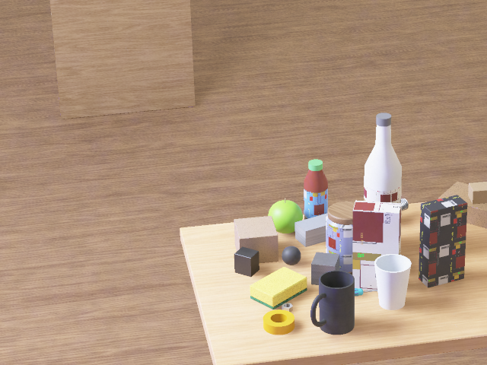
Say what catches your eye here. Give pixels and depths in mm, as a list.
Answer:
- mug (335,303): 2786 mm

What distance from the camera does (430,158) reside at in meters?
5.520

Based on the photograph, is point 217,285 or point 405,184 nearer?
point 217,285

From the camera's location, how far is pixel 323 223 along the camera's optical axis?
3127mm

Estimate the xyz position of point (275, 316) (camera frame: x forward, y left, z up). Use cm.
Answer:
(285.8, -6.2, -25.9)

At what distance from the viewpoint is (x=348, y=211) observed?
9.794 feet

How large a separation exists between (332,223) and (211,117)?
9.700 ft

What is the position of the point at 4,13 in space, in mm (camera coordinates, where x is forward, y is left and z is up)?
(7011, 1130, 800)

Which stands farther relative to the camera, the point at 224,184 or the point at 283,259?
the point at 224,184

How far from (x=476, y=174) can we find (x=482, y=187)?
2.246 m

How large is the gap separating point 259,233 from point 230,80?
322.2 cm

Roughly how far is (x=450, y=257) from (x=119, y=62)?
3.103 meters

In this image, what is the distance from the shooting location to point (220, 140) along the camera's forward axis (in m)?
5.712

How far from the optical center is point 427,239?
2.917 meters

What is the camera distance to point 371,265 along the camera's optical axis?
9.611 feet

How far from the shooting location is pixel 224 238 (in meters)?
3.162

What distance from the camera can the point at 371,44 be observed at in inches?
257.15

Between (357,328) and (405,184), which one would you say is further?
(405,184)
